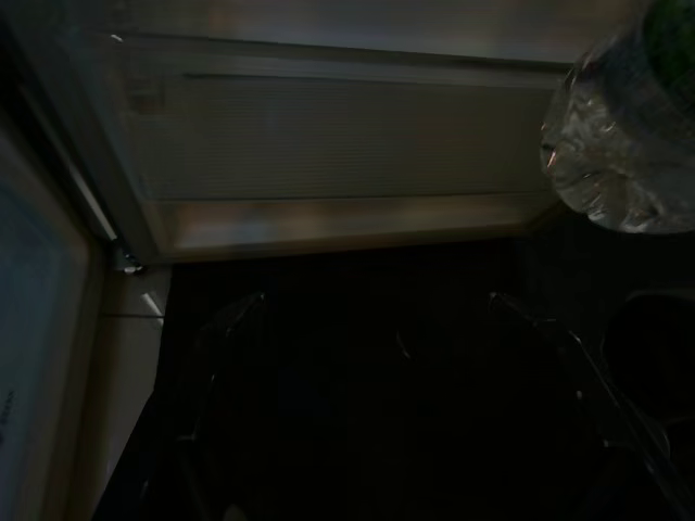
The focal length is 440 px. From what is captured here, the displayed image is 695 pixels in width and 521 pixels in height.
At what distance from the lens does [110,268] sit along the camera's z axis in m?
0.547

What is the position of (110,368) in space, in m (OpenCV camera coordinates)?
(-0.270, 0.124, 0.492)

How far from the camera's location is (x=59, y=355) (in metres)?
0.435

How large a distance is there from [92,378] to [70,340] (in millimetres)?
57

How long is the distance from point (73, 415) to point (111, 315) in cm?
12.1

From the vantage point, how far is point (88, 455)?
17.34 inches

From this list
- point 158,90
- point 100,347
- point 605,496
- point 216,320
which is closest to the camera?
point 605,496

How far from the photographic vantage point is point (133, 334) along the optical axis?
514mm

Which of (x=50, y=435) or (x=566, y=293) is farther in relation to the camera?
(x=566, y=293)

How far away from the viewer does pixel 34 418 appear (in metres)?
0.392

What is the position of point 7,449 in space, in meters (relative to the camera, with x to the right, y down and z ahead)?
(-0.278, 0.155, 0.356)

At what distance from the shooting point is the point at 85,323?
1.587 feet

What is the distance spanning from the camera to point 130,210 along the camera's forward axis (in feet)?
1.473

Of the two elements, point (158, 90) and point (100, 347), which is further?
point (100, 347)

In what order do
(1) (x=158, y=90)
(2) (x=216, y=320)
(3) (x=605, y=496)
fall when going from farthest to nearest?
(1) (x=158, y=90) > (2) (x=216, y=320) > (3) (x=605, y=496)

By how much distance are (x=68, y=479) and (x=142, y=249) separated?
0.242 meters

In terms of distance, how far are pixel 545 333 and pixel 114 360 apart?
522 mm

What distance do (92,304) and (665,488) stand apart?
1.828 feet

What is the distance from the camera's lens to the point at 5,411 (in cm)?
35.9

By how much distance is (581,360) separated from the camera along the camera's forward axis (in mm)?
77

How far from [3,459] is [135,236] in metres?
0.234

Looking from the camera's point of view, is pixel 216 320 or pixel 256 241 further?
pixel 256 241

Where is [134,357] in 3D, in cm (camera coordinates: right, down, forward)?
(-24.7, 11.3, 50.1)
